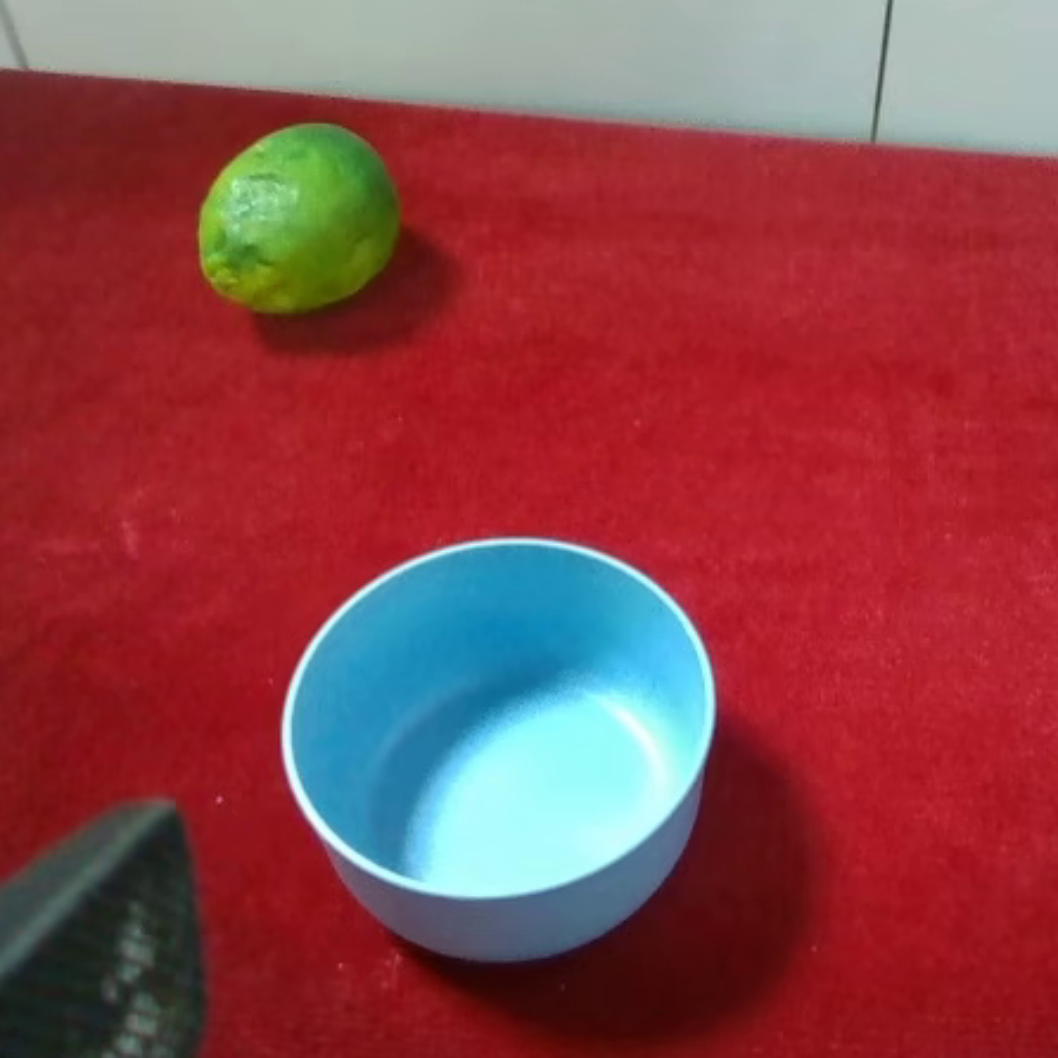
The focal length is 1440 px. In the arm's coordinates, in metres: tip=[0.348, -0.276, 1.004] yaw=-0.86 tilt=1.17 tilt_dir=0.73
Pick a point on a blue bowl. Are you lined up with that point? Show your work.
Blue bowl: at (330, 684)
Where the gripper would land if lowered straight down: below the image
Gap right in the image ~ -0.108 m
Gap up in the image ~ 0.188 m
Image right, in the arm's axes = (cos(yaw), sin(yaw)) = (cos(-0.86), sin(-0.86)) = (0.652, -0.758)
Image up, in the arm's axes = (-sin(yaw), cos(yaw)) = (0.758, 0.652)
Move = gap right * image right + gap up * image up = -0.108 * (0.652, -0.758) + 0.188 * (0.758, 0.652) = (0.072, 0.204) m
New position = tip + move = (0.348, -0.276) + (0.072, 0.204) = (0.420, -0.072) m
Distance to move = sqrt(0.072**2 + 0.204**2) = 0.216 m
Lined up (within 0.02 m)? 0.216 >= 0.02, so no
